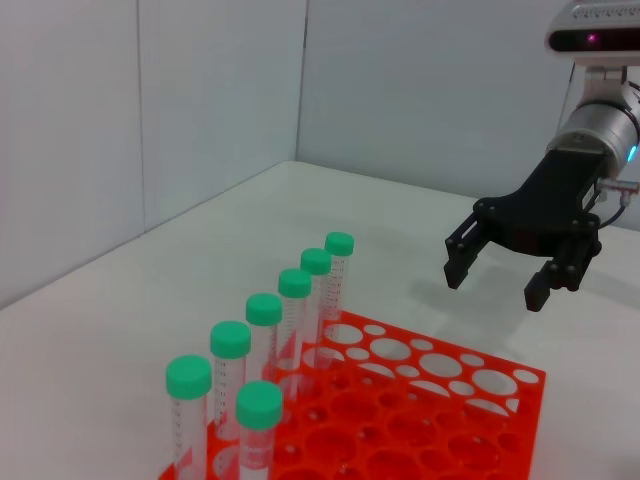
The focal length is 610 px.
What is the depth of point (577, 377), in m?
0.52
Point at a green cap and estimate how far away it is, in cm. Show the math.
Position in the image: (258, 405)
Endpoints: (259, 381), (259, 430)
Span in pixels = 430 − 381 = 49 px
Physical span ≈ 2.1 cm
Depth = focal length × physical span ÷ span in pixels = 610 × 2.1 ÷ 49 = 26.1 cm
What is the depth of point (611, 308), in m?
0.64
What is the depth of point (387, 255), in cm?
70.3
